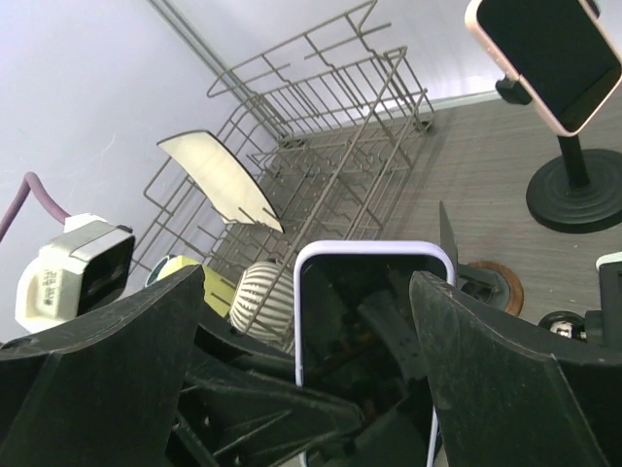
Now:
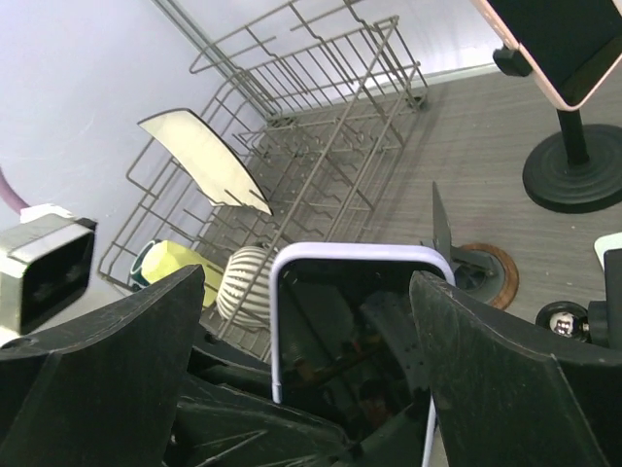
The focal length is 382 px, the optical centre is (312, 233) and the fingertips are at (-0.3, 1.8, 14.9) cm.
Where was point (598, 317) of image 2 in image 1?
[594, 325]
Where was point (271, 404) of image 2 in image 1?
[294, 387]
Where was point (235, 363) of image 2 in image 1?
[260, 353]
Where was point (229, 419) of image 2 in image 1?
[258, 401]
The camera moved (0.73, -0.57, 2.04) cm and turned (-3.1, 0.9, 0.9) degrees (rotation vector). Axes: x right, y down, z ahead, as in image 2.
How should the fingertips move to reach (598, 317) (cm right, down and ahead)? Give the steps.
In image 1: (594, 325)
Lens distortion: small
With the camera's turn undone = (594, 325) rotated by (3.1, -0.9, -0.9) degrees = (583, 298)
Shift in y = 298 − 317 = -19 px
Pixels from centre = 298 − 233 = 65 px
Depth = (focal length × move down − pixels from centre × move ahead) ÷ shift = (382 × (-0.57) − 65 × 2.04) ÷ (-19) = (-217.74 − 132.6) ÷ (-19) = -350.34 ÷ (-19) = 18.4 cm
Right of the camera ≈ 13.9 cm
Down from the camera ≈ 4.2 cm
Offset = (right, down, depth) − fingertips = (13.9, 4.2, 18.4) − (-0.3, 1.8, 14.9) = (14.2, 2.4, 3.5) cm
Between the fingers? no
